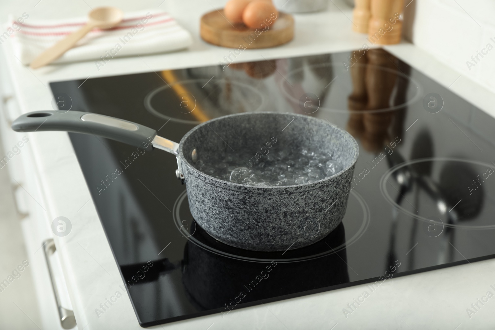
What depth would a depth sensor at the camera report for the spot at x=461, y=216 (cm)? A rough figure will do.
68
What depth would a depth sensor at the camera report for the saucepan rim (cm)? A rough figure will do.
58
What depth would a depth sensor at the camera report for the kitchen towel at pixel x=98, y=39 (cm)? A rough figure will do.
106
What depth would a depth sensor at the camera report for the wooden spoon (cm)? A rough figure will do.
102
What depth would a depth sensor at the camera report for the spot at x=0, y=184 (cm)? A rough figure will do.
123
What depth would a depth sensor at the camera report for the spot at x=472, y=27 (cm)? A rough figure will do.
92
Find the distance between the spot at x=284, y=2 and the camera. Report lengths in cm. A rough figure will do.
125
